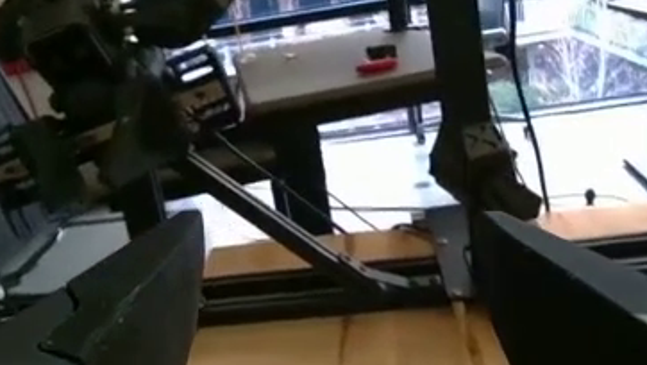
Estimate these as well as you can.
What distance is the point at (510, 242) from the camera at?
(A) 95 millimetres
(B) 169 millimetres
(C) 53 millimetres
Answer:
A
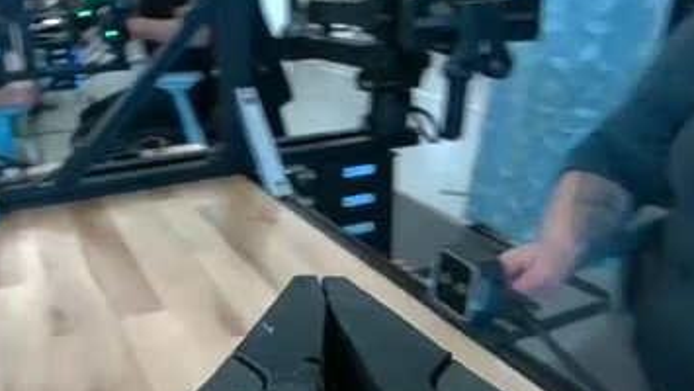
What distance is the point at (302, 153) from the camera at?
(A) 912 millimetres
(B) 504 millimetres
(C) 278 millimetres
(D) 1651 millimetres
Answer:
A
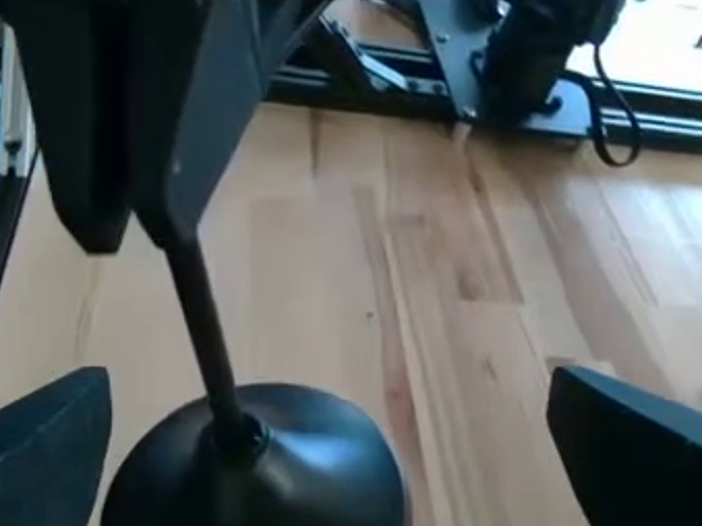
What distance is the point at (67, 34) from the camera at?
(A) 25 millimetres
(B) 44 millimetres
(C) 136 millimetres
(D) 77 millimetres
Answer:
D
